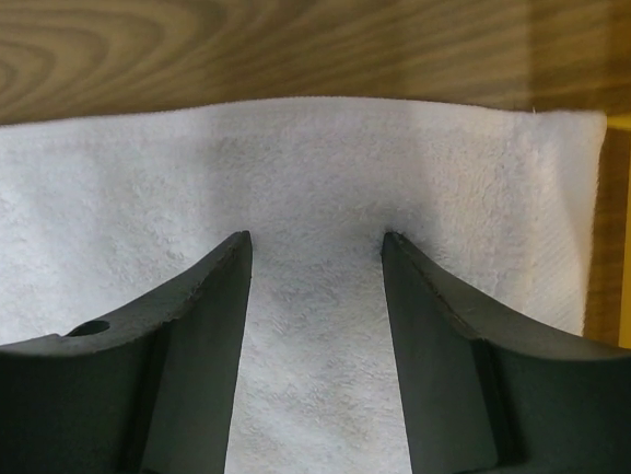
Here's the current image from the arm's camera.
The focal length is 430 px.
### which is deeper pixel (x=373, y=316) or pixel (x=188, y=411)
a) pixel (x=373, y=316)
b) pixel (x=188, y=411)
a

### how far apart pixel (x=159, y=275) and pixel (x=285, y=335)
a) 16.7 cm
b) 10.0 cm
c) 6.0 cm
c

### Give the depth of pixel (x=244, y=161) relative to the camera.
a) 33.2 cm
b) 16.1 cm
b

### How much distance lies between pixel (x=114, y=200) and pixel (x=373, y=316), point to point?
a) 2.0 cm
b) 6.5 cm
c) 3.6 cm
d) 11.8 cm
d

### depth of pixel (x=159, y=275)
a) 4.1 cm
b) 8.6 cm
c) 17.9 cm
c

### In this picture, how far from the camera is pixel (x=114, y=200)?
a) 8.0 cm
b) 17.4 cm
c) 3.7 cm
b

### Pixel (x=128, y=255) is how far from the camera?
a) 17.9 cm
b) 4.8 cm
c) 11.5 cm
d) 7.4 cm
a

